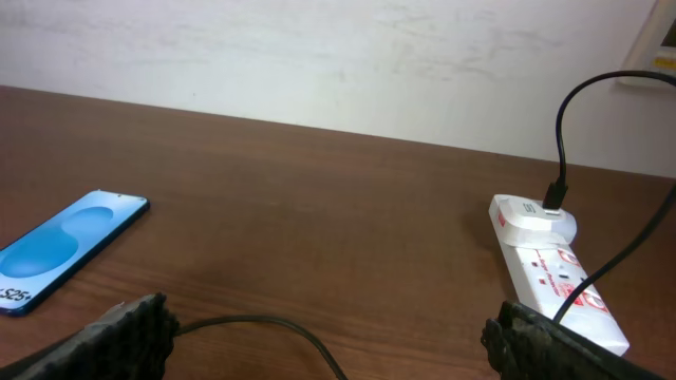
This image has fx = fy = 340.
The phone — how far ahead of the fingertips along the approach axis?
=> 7.1in
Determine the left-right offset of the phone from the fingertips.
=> left 10.1in
